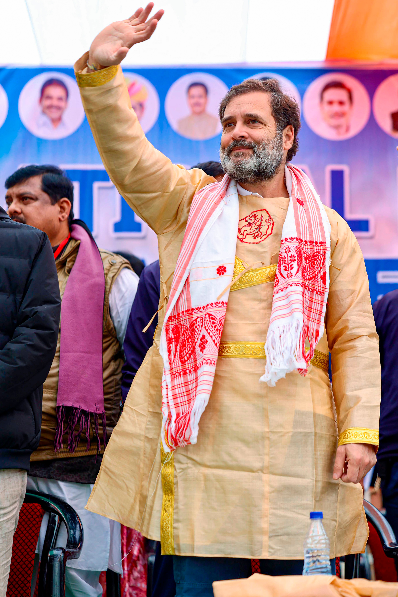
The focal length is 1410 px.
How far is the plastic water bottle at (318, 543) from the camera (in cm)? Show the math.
Edge pixels: (315, 511), (317, 574)
True size ≈ 13.2 cm
Size in pixels = √((317 − 315)² + (574 − 511)²) = 63 px
Depth = focal length × true size ÷ size in pixels = 1410 × 13.2 ÷ 63 = 295.4 cm
